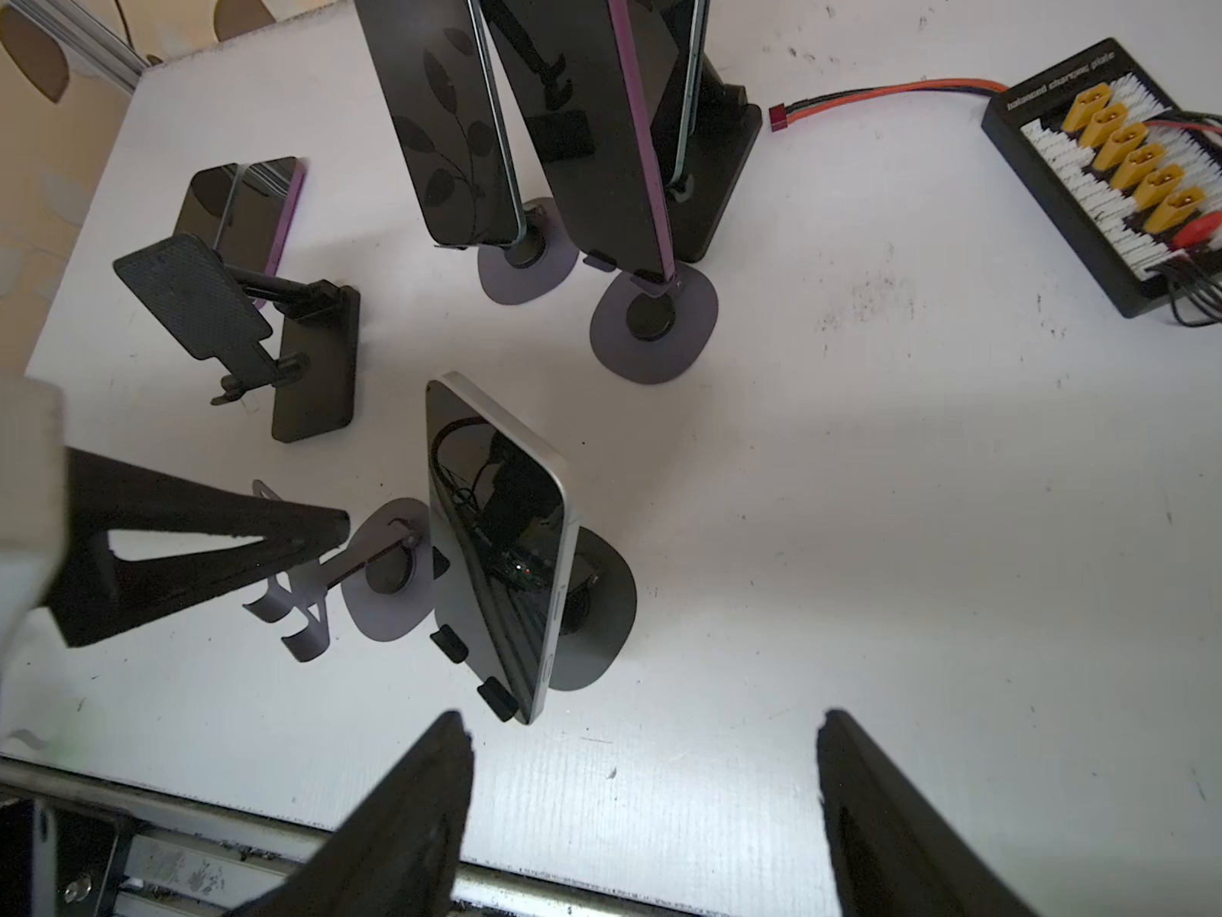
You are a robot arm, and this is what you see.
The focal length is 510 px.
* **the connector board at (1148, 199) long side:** 13.7cm
